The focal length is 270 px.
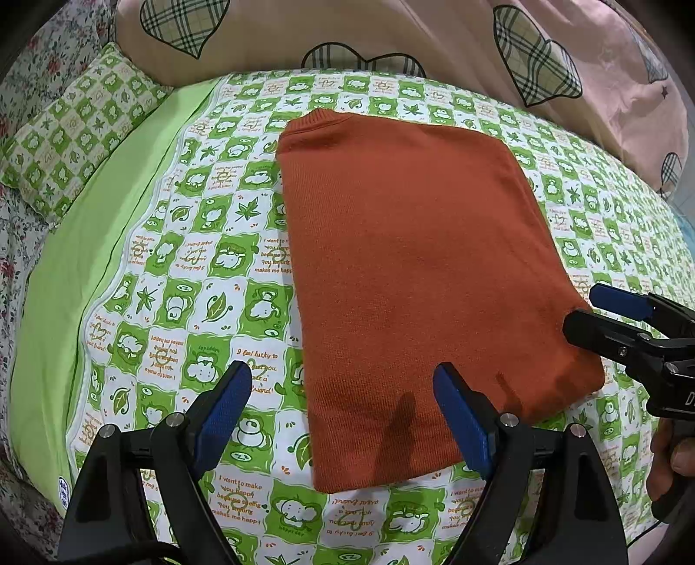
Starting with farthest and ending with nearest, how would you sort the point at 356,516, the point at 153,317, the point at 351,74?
1. the point at 351,74
2. the point at 153,317
3. the point at 356,516

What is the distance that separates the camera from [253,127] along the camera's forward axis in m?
0.303

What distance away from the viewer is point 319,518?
0.137m

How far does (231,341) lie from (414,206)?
0.191m

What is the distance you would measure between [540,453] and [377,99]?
0.429 metres

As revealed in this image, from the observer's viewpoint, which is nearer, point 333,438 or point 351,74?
point 333,438

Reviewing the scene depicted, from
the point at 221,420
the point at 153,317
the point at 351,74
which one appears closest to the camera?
the point at 221,420

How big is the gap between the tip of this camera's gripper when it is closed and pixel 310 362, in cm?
4.5

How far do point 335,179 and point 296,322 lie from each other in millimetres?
136

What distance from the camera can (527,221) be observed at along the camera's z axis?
0.697 feet

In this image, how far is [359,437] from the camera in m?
0.150

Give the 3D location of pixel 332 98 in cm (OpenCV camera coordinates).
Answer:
(-1.5, -28.5, 32.3)

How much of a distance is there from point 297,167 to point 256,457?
261mm

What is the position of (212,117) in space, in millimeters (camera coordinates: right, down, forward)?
(-201, -269, 317)

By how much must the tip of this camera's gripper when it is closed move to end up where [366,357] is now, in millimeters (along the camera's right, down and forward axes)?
(16, 7, 37)

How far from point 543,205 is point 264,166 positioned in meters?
0.361

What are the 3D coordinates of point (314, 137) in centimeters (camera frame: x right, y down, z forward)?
(-3.0, -16.5, 25.2)

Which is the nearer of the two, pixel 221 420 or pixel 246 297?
pixel 221 420

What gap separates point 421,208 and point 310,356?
152mm

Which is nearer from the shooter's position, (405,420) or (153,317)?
(405,420)

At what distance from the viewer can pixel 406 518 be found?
0.454ft

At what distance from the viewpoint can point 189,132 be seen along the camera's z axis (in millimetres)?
299

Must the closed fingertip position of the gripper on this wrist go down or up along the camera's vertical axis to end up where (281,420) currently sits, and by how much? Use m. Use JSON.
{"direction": "down", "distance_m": 0.058}

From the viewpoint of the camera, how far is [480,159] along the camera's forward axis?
24.4cm

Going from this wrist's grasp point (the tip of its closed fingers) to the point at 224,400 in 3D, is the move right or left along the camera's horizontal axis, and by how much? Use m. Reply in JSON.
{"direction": "left", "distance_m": 0.042}

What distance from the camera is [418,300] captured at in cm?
18.2

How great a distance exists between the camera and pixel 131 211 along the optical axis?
26.0 cm
